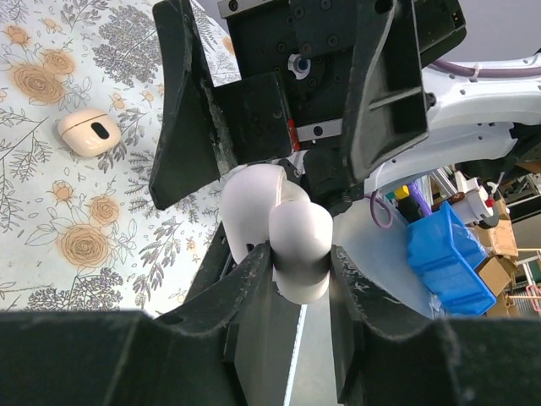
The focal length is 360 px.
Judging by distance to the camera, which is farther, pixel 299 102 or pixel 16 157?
pixel 16 157

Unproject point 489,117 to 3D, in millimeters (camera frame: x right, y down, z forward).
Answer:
(228, -88, 357)

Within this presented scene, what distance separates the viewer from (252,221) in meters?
0.142

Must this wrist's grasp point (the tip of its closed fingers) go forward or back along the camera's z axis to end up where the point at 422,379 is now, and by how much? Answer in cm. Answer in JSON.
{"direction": "back", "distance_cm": 10.9}

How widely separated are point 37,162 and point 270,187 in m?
0.298

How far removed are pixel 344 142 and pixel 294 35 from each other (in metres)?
0.111

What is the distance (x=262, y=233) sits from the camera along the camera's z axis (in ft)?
0.477

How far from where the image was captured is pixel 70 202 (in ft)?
1.149

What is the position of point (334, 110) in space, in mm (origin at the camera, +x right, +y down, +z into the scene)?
(39, -55, 215)

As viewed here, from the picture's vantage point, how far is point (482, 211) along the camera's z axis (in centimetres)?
92.1

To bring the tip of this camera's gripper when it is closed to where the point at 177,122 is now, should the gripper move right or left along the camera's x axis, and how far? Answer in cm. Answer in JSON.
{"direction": "left", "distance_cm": 5.7}

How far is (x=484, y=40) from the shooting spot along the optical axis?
621mm

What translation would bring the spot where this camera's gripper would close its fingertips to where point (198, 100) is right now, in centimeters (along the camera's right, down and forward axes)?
(-5.1, -7.6, 5.4)

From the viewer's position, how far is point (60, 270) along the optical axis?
0.320 meters

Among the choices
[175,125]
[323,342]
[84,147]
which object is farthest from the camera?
[323,342]

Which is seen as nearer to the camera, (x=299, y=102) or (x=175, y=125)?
(x=175, y=125)

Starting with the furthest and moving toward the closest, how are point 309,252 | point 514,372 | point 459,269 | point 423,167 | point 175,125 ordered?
1. point 459,269
2. point 423,167
3. point 175,125
4. point 309,252
5. point 514,372

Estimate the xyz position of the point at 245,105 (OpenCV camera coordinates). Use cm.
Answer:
(-1.4, -5.8, 21.9)

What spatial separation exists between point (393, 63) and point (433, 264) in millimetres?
688

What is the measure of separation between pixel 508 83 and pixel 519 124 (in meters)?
0.084

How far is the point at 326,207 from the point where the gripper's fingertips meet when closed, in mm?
318

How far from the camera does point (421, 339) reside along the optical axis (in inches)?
1.52

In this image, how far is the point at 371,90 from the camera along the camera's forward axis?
146mm

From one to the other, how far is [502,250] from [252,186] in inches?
127.45

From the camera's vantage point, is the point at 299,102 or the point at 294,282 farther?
the point at 299,102

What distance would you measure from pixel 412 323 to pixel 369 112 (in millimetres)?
96

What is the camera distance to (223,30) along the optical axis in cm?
66.9
